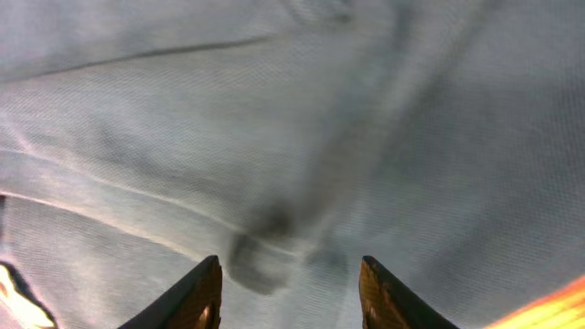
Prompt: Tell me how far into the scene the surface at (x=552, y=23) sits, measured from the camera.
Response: Around 82 millimetres

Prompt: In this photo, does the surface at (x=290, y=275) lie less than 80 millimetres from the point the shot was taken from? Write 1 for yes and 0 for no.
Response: 0

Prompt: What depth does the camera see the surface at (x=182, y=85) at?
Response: Around 107 millimetres

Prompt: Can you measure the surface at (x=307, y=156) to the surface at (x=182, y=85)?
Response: Around 52 millimetres

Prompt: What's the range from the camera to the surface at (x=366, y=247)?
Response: Around 113 millimetres

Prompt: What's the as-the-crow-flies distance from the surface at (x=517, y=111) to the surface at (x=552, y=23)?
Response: Around 24 millimetres

